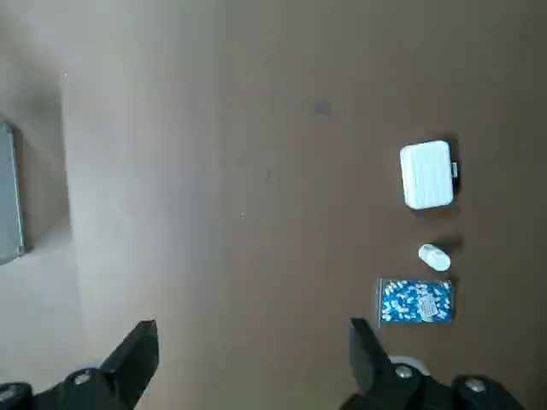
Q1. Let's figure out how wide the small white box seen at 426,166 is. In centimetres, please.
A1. 7.7

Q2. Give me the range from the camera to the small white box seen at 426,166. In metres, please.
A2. 0.536

